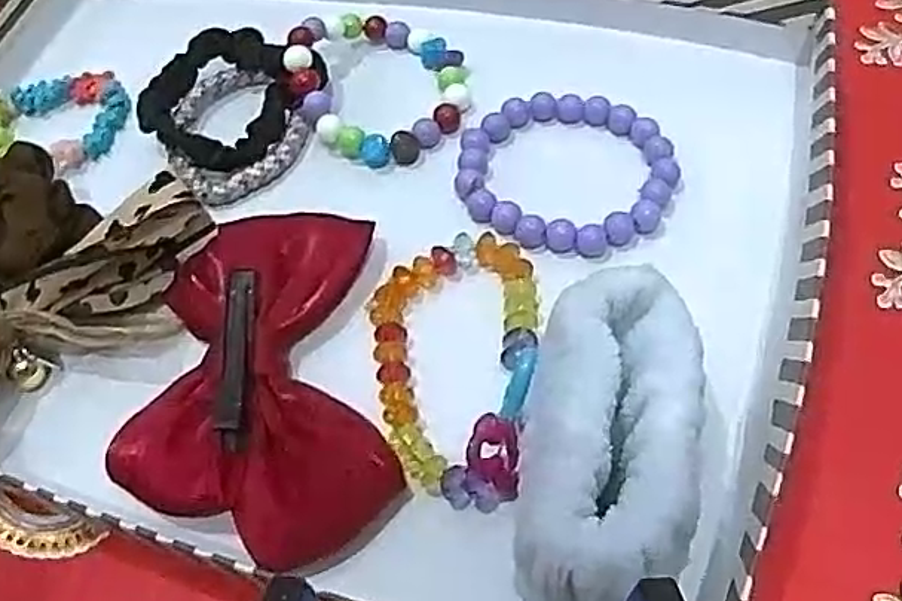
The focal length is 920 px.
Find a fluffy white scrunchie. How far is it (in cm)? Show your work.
Location: (608, 509)
Edges: (520, 457), (700, 467)
Apparent size = sqrt((700 - 520)**2 + (467 - 457)**2) = 180 px
Physical size ~ 3.8 cm
Depth = focal length * physical size / apparent size = 920 * 3.8 / 180 = 19.4 cm
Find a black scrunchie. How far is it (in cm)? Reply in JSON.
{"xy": [220, 45], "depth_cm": 31.8}
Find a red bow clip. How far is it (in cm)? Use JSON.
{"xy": [244, 442], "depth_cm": 23.8}
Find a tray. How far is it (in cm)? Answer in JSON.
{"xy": [724, 52], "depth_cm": 30.1}
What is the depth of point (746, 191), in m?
0.272
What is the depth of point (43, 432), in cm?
26.7
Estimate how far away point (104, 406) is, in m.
0.268
